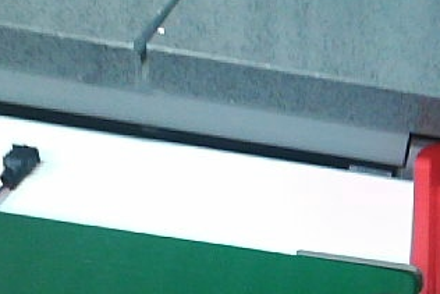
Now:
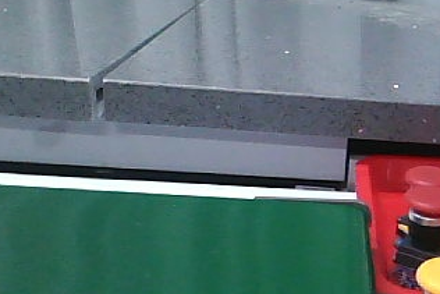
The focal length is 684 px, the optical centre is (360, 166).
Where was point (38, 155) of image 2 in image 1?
[80, 108]
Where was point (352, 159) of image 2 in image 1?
[414, 146]
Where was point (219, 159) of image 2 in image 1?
[269, 133]
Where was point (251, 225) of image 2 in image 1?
out of view
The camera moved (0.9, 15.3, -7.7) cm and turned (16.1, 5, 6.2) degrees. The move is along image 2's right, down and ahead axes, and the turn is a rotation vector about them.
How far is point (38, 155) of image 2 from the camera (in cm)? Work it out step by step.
Same point in image 1: (80, 108)
Lens distortion: small
Without the rotation = (80, 108) rotated by (-16.1, -5, -6.2) degrees = (6, 340)
Parallax in y = 340 - 155 = 185 px
Pixels from centre = 340 - 166 = 174 px
Depth = (focal length · move down - pixels from centre · move ahead) / parallax = (684 · 15.3 - 174 · (-7.7)) / 185 = (10465.2 - (-1339.8)) / 185 = 11805 / 185 = 63.8 cm
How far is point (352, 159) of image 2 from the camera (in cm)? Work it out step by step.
Same point in image 1: (414, 146)
Lens distortion: small
Without the rotation = (414, 146) rotated by (-16.1, -5, -6.2) degrees = (363, 339)
Parallax in y = 339 - 159 = 180 px
Pixels from centre = 339 - 166 = 173 px
Depth = (focal length · move down - pixels from centre · move ahead) / parallax = (684 · 15.3 - 173 · (-7.7)) / 180 = (10465.2 - (-1332.1)) / 180 = 11797.3 / 180 = 65.5 cm
